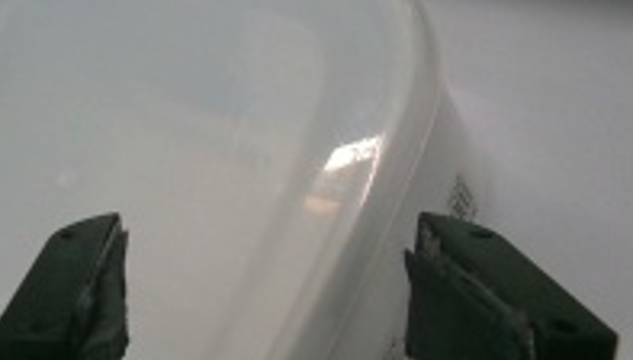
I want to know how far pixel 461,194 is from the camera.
It's roughly 0.159 meters from the lens.

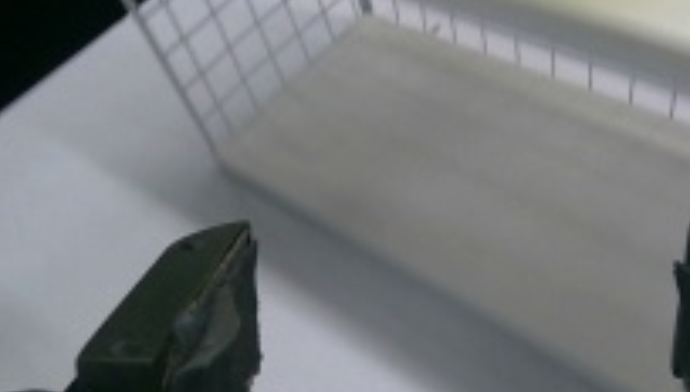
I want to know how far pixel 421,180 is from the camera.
It's roughly 0.412 meters from the lens.

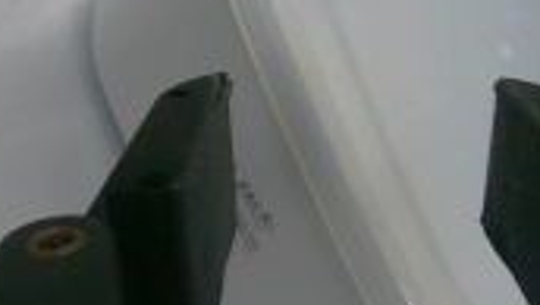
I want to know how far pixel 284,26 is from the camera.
It's roughly 0.102 meters from the lens.

